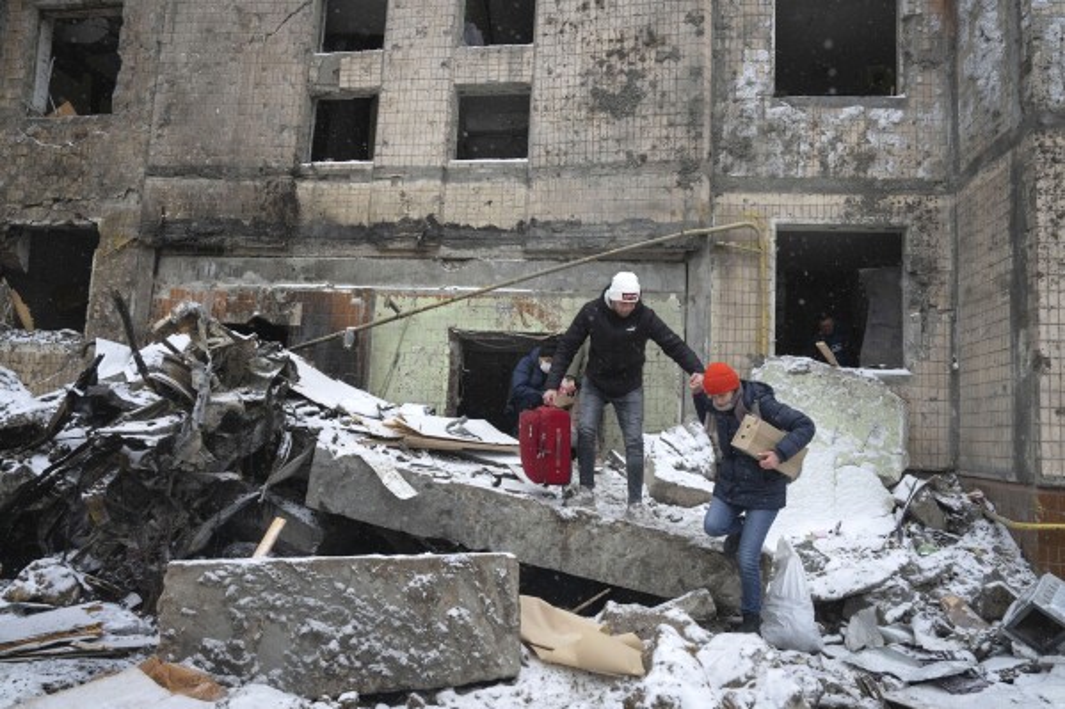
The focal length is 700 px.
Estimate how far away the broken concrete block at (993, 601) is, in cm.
501.2
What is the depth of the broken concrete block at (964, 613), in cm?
485.5
